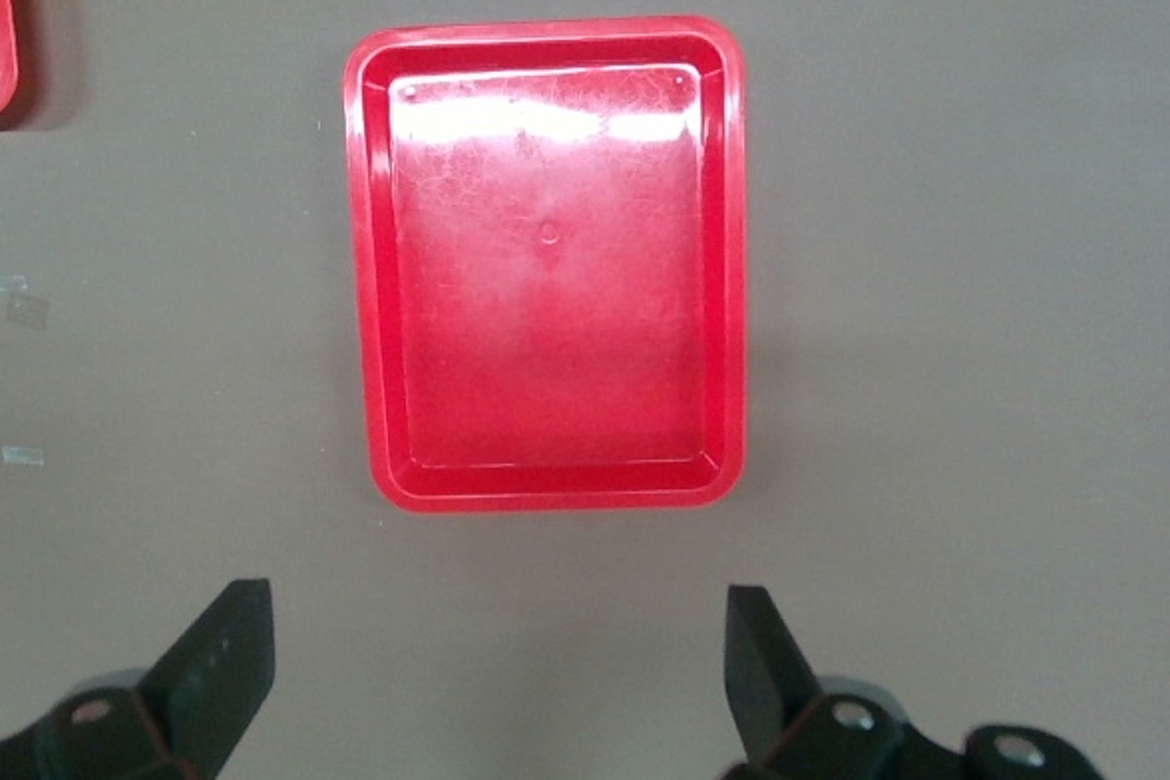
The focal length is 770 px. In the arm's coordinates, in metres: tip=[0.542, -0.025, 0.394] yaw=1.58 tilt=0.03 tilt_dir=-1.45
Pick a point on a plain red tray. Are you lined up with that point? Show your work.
Plain red tray: pixel (544, 279)
Spot straight below the gripper: (555, 338)
Gap right in the image ≈ -0.009 m
Gap up in the image ≈ 0.042 m
Image right, in the arm's axes = (cos(yaw), sin(yaw)) = (cos(1.58), sin(1.58)) = (-0.009, 1.000)
Image up, in the arm's axes = (-sin(yaw), cos(yaw)) = (-1.000, -0.009)
Move = gap right × image right + gap up × image up = -0.009 × (-0.009, 1.000) + 0.042 × (-1.000, -0.009) = (-0.042, -0.009) m
Target = tip + move = (0.542, -0.025) + (-0.042, -0.009) = (0.500, -0.034) m
Length of the move = √((-0.042)² + (-0.009)²) = 0.043 m
Lined up (within 0.02 m)? 0.043 ≥ 0.02, so no
